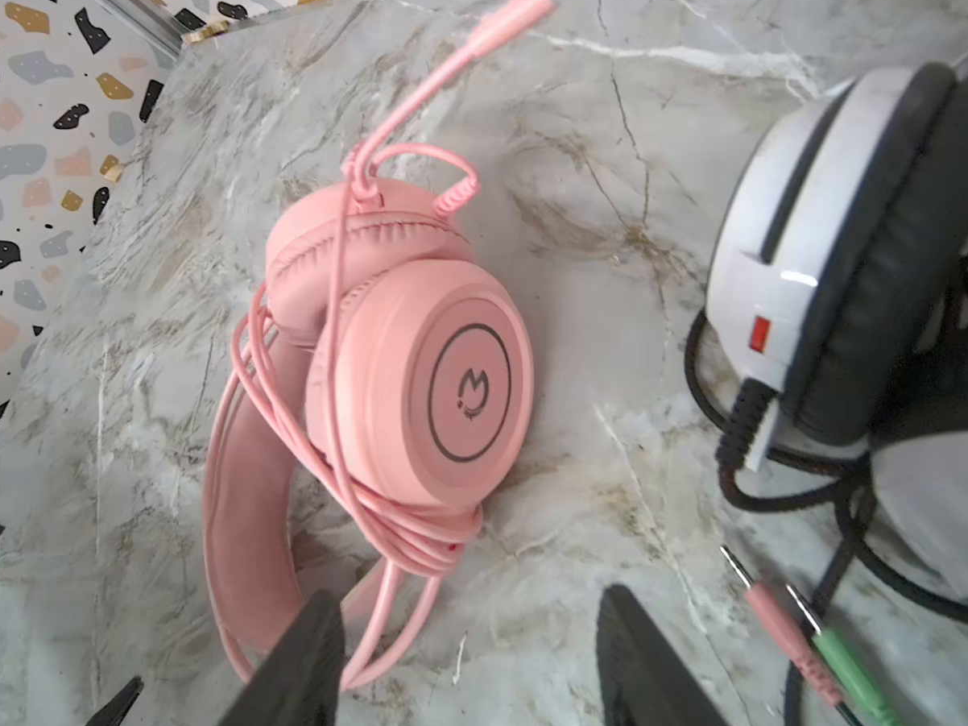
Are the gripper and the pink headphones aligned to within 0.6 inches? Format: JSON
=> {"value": false}
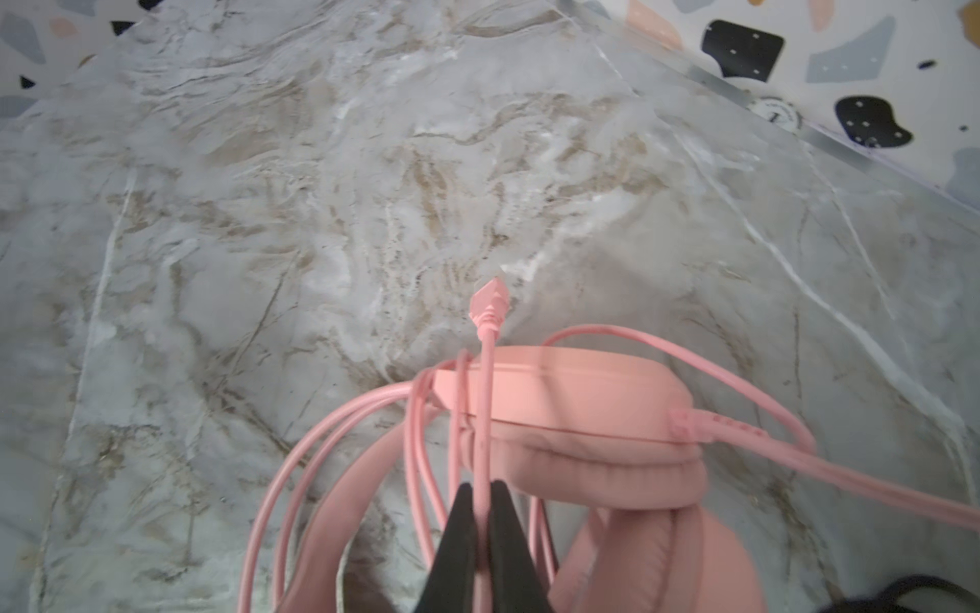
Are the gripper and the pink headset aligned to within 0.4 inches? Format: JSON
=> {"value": false}
